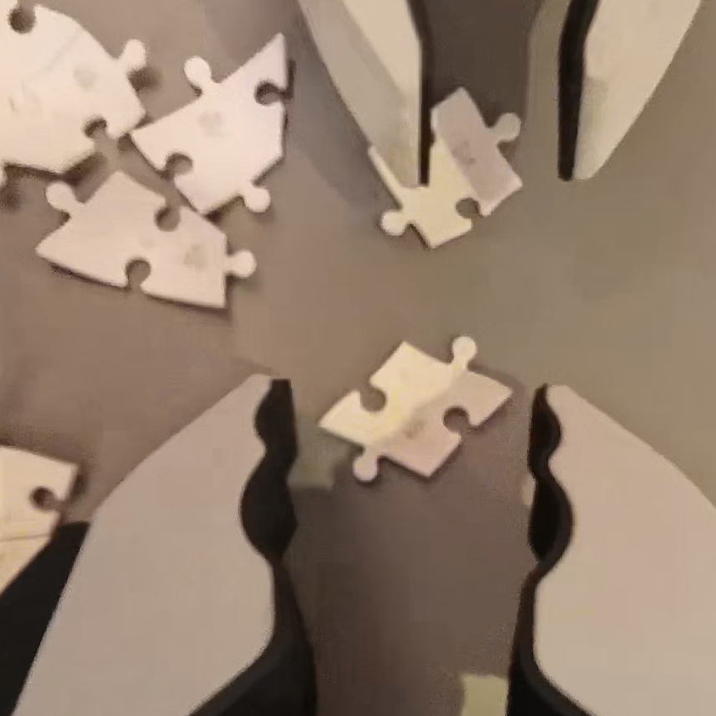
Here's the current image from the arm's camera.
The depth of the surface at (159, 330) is 156 mm.
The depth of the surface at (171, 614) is 75 mm.
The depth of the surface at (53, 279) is 158 mm.
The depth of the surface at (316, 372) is 155 mm.
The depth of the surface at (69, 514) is 149 mm.
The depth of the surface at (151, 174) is 163 mm.
